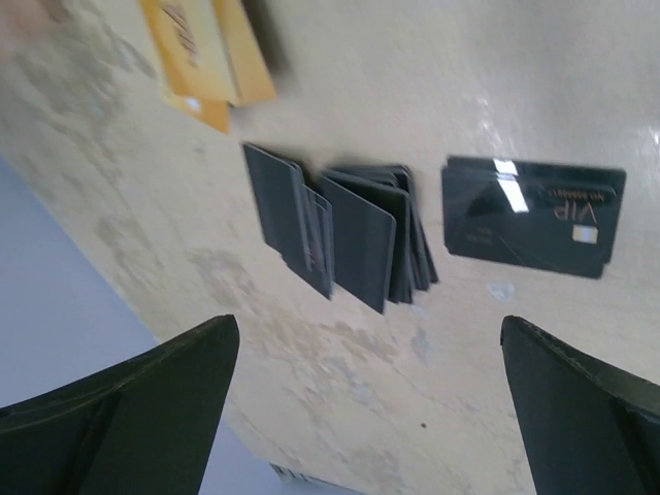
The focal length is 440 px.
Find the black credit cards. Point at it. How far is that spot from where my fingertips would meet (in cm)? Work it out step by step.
Where the fingertips would meet: at (367, 324), depth ~ 14.8 cm
Black credit cards: at (534, 216), depth ~ 22.6 cm
Ahead = object depth - fingertip depth = 22.6 - 14.8 = 7.8 cm
Right of the fingertips ~ 8.1 cm
Down from the fingertips ~ -4.2 cm
Straight-line distance = sqrt(ahead**2 + right**2 + down**2) = sqrt(7.8**2 + 8.1**2 + (-4.2)**2) = 12.0 cm
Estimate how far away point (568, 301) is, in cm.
25.1
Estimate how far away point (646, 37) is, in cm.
16.4
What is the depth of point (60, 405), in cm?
7.5
